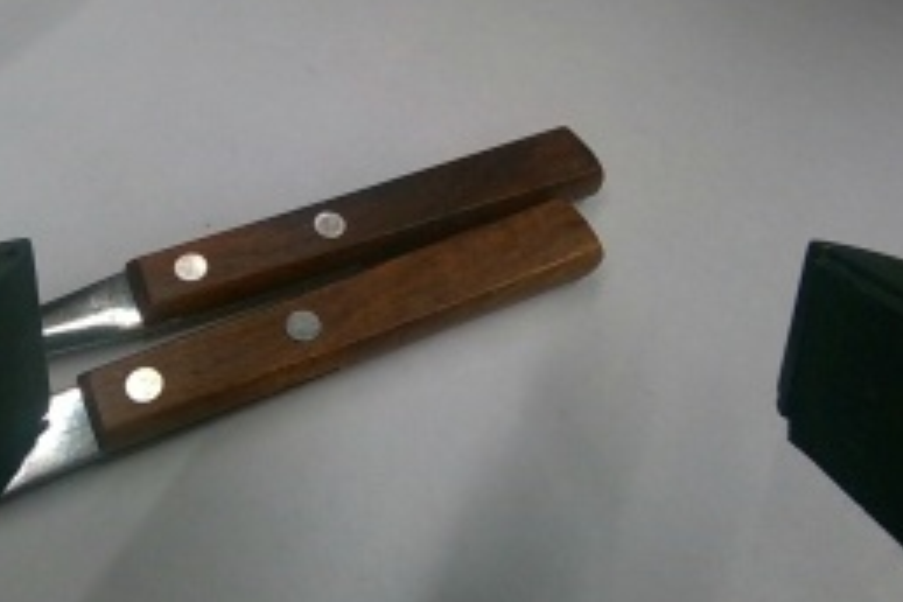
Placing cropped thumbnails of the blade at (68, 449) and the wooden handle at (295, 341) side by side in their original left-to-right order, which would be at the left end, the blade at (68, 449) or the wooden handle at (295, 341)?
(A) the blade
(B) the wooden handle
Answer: A
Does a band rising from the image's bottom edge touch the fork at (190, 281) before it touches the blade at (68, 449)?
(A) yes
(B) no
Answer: B
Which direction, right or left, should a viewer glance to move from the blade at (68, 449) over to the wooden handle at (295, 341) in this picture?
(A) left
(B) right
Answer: B
